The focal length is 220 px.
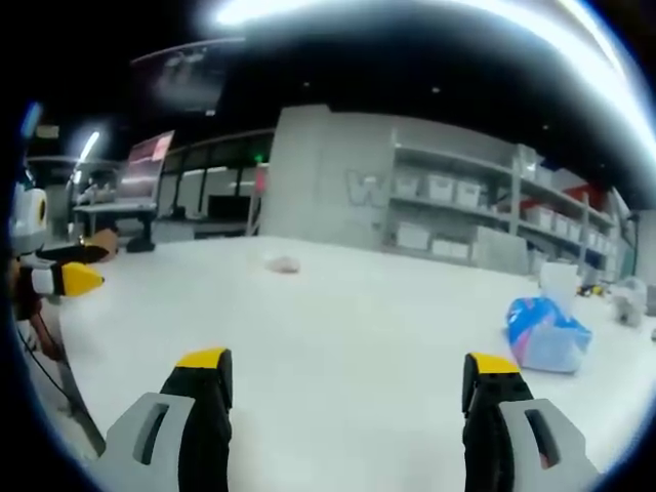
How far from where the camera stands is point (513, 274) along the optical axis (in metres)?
1.15

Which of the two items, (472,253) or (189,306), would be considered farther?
(472,253)

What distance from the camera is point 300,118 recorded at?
2695 mm

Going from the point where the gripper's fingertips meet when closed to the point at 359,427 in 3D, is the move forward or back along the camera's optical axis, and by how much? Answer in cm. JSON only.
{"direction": "back", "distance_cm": 2.0}

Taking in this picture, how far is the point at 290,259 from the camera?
1.665ft

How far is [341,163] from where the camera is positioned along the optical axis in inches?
113.10

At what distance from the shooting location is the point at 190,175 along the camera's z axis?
3434 millimetres

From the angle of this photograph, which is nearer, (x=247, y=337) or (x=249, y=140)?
(x=247, y=337)

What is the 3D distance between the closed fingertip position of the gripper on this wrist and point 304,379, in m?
0.07

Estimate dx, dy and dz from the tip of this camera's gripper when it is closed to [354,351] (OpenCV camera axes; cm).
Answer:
(0.1, 4.4, 8.0)

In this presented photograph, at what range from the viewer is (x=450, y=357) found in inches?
7.85

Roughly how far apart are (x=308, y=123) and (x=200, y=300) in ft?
10.30

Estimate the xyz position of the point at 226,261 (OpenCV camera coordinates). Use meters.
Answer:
(-0.297, 0.019, 0.498)

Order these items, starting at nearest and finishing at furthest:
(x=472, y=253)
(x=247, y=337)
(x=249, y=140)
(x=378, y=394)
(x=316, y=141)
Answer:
(x=378, y=394) < (x=247, y=337) < (x=472, y=253) < (x=316, y=141) < (x=249, y=140)

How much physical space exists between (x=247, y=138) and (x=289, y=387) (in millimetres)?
4122

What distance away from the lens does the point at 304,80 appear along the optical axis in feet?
7.25

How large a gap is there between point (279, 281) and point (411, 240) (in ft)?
7.47

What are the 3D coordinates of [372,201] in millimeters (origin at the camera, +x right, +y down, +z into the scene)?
(412, -720, 2865)

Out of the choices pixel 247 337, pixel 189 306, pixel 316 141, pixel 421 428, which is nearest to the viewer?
pixel 421 428

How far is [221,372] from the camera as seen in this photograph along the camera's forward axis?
7.5cm

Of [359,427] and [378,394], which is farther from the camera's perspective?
[378,394]

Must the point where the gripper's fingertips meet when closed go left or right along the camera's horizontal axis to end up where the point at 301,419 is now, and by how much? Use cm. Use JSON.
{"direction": "left", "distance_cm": 3.8}

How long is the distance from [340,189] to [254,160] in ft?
5.53

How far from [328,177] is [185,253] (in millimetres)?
2650

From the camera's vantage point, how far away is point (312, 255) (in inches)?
30.30

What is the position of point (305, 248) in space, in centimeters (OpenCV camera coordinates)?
(-15.9, -2.6, 94.6)

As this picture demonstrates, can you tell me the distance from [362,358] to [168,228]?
256.1 centimetres
